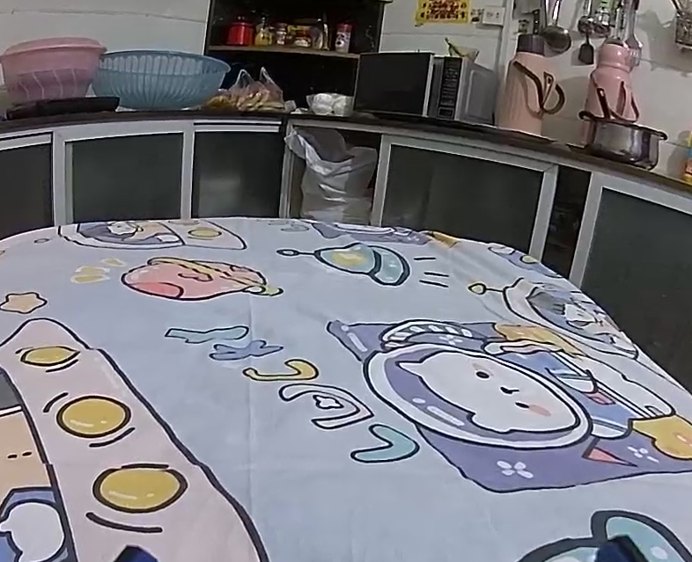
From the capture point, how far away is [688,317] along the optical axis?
1.266 m

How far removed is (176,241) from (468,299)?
15.70 inches

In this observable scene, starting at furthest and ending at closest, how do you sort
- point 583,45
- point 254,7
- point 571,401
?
point 254,7
point 583,45
point 571,401

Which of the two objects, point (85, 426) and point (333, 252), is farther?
point (333, 252)

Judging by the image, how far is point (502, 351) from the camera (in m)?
0.477

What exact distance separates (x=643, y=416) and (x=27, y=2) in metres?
2.235

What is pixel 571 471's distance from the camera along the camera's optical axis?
292mm

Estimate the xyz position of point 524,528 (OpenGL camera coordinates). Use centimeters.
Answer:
(8.8, -11.9, -23.5)

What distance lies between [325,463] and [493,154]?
1.455m

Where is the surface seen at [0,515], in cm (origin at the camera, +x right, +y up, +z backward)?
(-17.0, -10.2, -20.4)

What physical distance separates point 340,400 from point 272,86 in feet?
6.387

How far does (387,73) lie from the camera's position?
6.430 ft

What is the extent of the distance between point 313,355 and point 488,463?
0.560 ft

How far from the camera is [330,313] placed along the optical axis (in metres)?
0.513

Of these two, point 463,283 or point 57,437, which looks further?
point 463,283

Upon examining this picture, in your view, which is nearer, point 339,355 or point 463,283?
point 339,355

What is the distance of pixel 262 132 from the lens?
6.559ft

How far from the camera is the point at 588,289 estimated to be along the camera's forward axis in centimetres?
144.3

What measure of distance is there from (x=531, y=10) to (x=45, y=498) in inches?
89.02

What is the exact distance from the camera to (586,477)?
288 mm

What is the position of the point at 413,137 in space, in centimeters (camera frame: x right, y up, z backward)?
(21.4, 48.1, -174.5)

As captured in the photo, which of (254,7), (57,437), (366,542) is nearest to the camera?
(366,542)

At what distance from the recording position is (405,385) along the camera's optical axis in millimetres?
390
